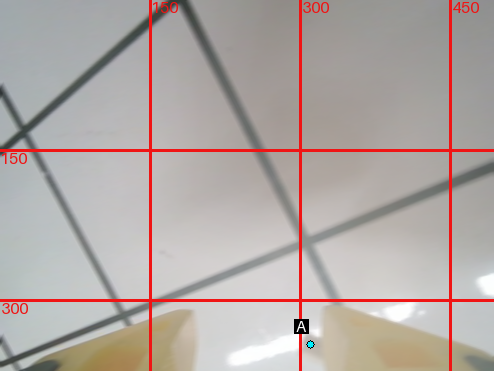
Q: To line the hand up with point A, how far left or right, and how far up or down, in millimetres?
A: right: 22 mm / down: 36 mm
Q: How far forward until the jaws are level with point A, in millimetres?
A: 24 mm
